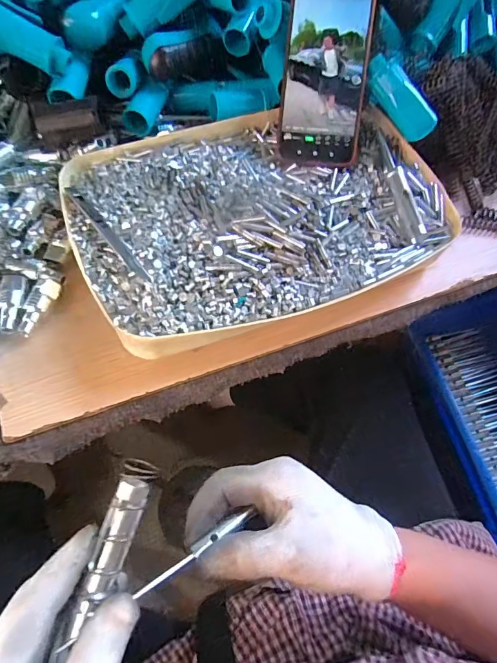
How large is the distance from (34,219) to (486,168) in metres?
0.474

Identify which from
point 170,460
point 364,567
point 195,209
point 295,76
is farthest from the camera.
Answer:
point 170,460

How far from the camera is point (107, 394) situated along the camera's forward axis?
1.085 ft

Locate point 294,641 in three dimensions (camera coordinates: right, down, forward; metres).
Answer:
(0.036, 0.241, 0.322)

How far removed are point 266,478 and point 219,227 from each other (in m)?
0.197

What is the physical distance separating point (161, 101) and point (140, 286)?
0.241 metres

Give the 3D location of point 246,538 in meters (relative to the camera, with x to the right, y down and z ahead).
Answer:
(-0.001, 0.124, 0.248)

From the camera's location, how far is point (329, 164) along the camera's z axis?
1.325 ft

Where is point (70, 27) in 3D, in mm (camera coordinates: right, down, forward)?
(-173, -295, 401)

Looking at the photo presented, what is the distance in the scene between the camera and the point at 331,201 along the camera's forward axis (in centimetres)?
39.0

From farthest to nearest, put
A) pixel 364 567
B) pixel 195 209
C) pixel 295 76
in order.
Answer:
pixel 295 76 > pixel 195 209 > pixel 364 567

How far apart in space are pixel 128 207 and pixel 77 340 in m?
0.125

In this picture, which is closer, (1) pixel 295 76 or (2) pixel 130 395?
(2) pixel 130 395

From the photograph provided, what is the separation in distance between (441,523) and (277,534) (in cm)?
27.1

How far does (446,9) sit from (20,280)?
504mm

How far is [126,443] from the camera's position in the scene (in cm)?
88.4

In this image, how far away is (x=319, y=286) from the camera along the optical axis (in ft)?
1.133

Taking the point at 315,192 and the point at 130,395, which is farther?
the point at 315,192

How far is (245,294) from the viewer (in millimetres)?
326

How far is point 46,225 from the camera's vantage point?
1.264 ft

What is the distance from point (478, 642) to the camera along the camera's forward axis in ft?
0.892

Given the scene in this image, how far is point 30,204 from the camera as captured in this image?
1.270 ft
